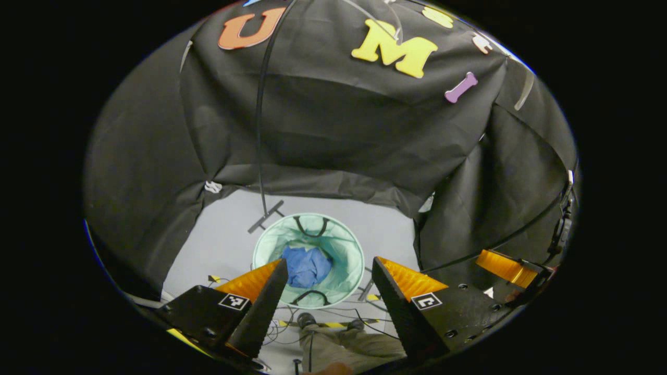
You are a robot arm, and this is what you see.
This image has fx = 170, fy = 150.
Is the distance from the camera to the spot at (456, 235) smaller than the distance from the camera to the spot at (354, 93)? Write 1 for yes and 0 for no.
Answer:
0
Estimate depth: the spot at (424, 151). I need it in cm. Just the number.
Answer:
85.1
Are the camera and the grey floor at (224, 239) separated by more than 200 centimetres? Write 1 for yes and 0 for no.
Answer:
0
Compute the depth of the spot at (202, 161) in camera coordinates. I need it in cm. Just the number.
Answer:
68.0
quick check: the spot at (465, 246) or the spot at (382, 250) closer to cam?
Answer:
spot at (465, 246)
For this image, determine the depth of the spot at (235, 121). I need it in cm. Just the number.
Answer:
65.2
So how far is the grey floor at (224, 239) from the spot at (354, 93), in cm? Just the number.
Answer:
108.6
